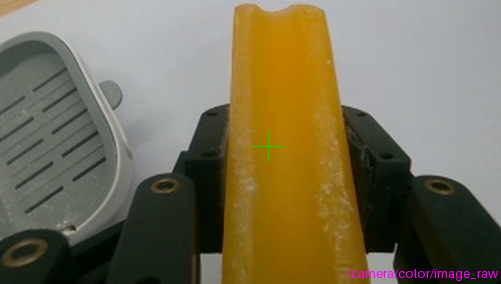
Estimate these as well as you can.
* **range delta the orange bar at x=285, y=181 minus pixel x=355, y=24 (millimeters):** -197
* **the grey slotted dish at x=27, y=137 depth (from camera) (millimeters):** 201
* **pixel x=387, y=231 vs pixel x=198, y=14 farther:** pixel x=198, y=14
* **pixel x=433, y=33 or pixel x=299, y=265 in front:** pixel x=299, y=265
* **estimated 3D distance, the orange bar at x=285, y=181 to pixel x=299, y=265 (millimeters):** 20
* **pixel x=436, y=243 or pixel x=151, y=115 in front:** pixel x=436, y=243
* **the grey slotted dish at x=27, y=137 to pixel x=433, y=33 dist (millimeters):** 307
